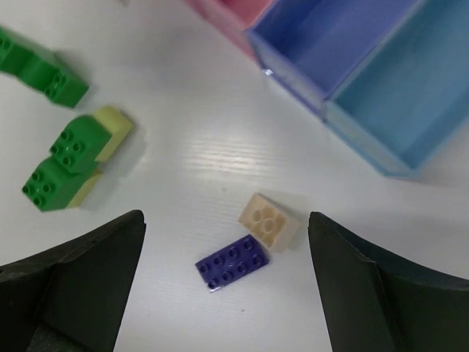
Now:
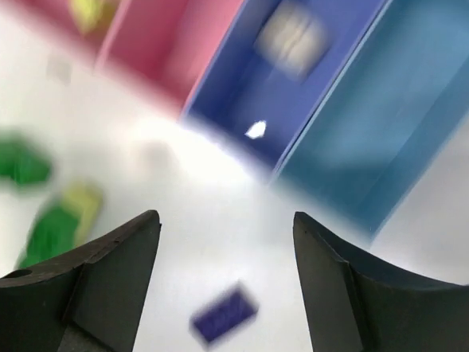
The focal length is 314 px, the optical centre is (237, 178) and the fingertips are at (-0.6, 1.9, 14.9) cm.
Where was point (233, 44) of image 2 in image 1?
out of view
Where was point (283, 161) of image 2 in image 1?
[334, 91]
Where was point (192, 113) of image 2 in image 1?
[250, 35]
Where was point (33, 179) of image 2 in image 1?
[66, 98]
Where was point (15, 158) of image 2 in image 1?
[54, 75]
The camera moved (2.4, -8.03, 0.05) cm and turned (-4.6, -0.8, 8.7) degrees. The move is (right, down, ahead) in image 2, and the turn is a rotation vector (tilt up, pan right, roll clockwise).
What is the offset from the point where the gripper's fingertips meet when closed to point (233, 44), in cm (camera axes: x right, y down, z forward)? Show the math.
Same point in image 1: out of view, so can't triangulate
Depth ≈ 21.3 cm
Right of the camera = (x - centre x) × depth / focal length = (233 - 237) × 21.3 / 314 = -0.3 cm
Down from the camera = (y - centre y) × depth / focal length = (44 - 178) × 21.3 / 314 = -9.1 cm
From the fingertips = (right, down, depth) - fingertips = (-0.3, -9.1, 21.3) - (-0.6, 1.9, 14.9) = (0.3, -11.0, 6.4) cm
Between the fingers? no
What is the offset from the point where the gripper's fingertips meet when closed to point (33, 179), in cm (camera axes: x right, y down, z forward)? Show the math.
Same point in image 1: (66, 98)
Lens distortion: small
Corrected for the turn = (66, 98) rotated by (4.6, 0.8, -8.7) degrees = (56, 99)
Shift in y = 99 - 179 = -80 px
Pixels from centre = 99 - 178 = -79 px
Depth = (focal length × move down - pixels from centre × move ahead) / shift = (314 × (-8.03) - (-79) × 0.05) / (-80) = (-2521.42 - (-3.95)) / (-80) = -2517.47 / (-80) = 31.5 cm
Right of the camera ≈ -20.8 cm
Down from the camera ≈ 0.1 cm
From the fingertips = (right, down, depth) - fingertips = (-20.8, 0.1, 31.5) - (-0.6, 1.9, 14.9) = (-20.2, -1.8, 16.6) cm
Between the fingers? no
